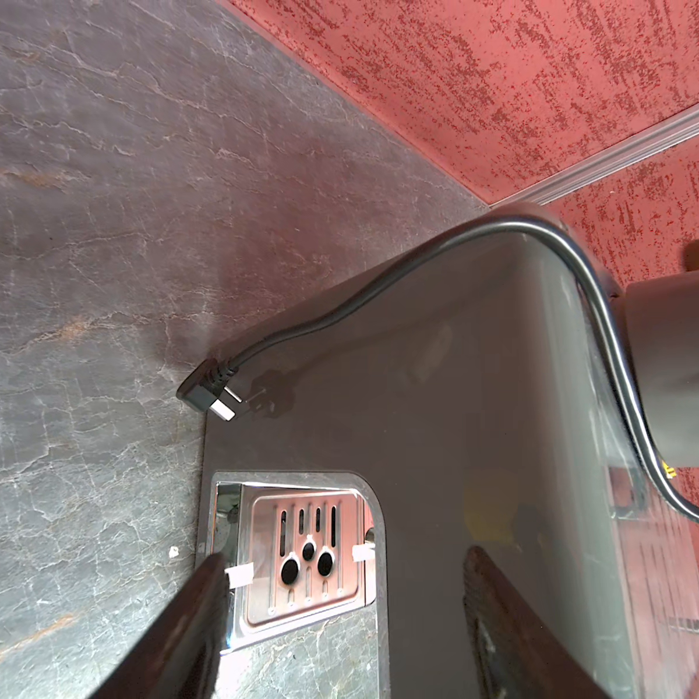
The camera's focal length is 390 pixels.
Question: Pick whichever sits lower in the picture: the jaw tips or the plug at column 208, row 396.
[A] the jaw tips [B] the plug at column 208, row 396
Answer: A

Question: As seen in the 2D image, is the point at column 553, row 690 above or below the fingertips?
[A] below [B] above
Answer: A

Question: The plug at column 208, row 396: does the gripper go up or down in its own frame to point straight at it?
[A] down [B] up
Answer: A

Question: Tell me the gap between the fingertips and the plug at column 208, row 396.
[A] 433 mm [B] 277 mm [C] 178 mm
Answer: C

